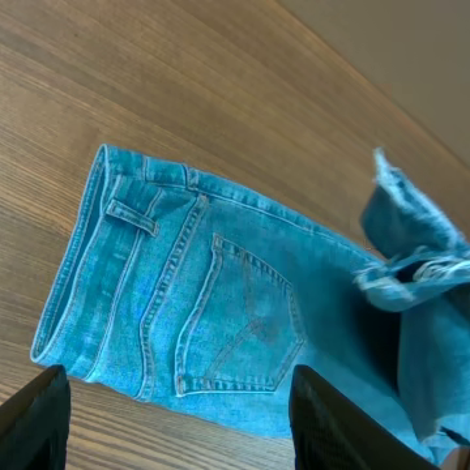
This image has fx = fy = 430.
Q1. Should the end effector go left or right so it's aligned with the jeans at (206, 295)?
A1. Right

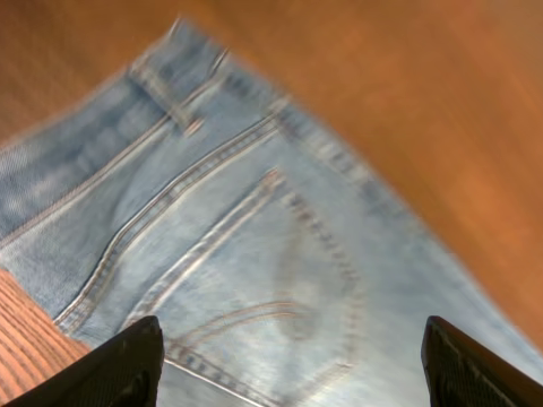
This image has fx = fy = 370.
Q2. Should the end effector go left or right so it's aligned with the jeans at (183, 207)?
A2. Left

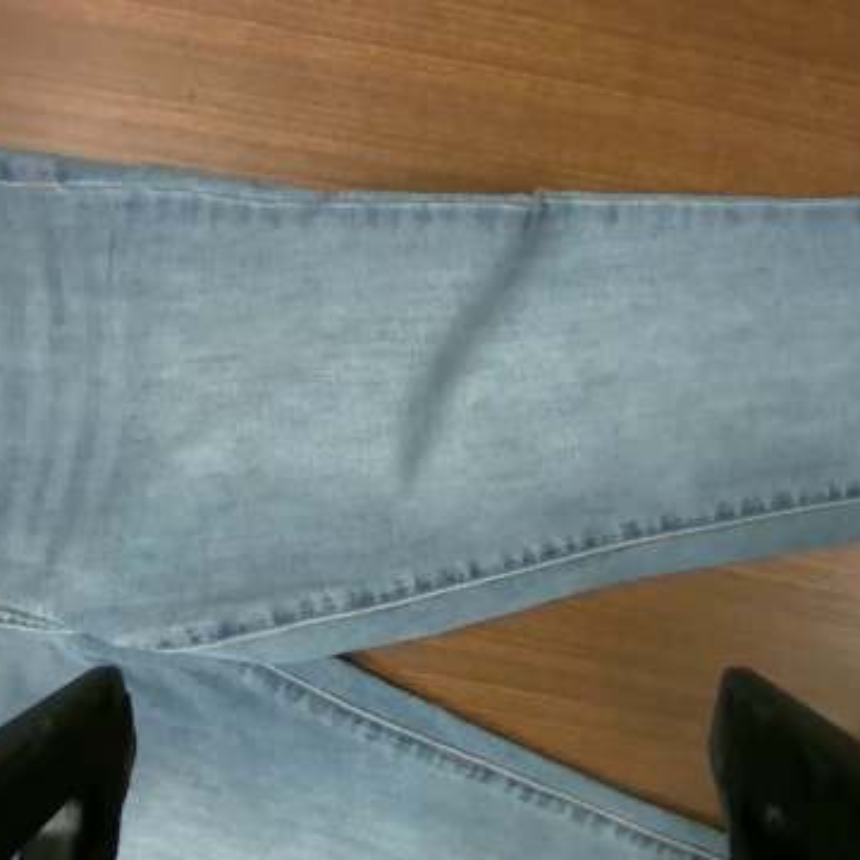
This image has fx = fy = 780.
Q3. Should the end effector go left or right so it's aligned with the jeans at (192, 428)?
A3. Left

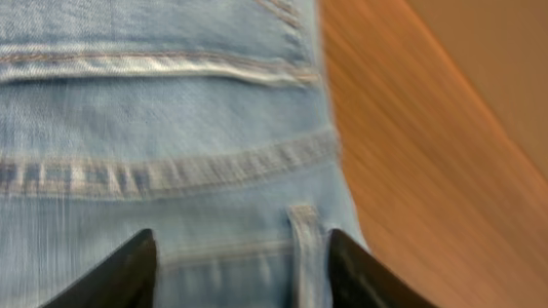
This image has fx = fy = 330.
Q4. Should the end effector go left or right so it's aligned with the jeans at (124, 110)?
A4. Left

